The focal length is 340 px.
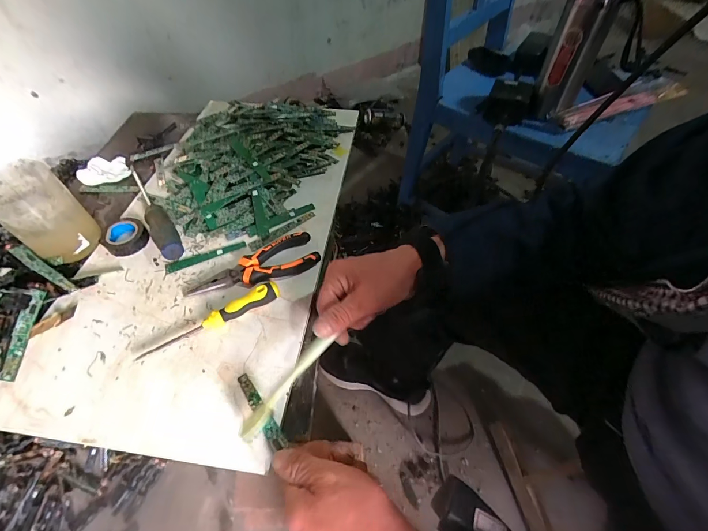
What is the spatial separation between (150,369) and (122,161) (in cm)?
37.3

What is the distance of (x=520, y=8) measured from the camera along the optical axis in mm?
1172

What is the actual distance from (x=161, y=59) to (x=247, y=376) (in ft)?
4.047

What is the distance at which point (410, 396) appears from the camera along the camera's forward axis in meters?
0.680

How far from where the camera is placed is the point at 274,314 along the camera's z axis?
0.382 m

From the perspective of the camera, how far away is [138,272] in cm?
41.4

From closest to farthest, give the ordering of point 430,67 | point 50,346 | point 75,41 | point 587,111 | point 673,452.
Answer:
point 673,452 < point 50,346 < point 587,111 < point 430,67 < point 75,41

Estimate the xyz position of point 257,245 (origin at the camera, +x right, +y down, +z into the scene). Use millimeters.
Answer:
(-127, -26, 442)

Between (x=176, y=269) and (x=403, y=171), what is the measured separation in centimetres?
75.8

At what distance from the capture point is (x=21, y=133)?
96.3 cm

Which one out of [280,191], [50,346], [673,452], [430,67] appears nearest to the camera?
[673,452]

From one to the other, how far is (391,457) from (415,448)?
2.09 inches

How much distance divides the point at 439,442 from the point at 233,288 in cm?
54.3

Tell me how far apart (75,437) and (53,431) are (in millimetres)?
23

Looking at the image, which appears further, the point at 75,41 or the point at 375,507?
the point at 75,41

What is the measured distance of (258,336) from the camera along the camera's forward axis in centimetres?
36.8

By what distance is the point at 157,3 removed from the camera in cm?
94.8

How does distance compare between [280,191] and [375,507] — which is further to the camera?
[280,191]

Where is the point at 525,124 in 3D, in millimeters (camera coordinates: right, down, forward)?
(305, -250, 600)

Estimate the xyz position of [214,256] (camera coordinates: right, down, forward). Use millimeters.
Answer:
(-178, -11, 430)

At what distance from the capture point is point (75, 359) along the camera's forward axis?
1.138 feet

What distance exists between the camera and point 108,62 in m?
1.023

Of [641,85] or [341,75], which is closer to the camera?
[641,85]
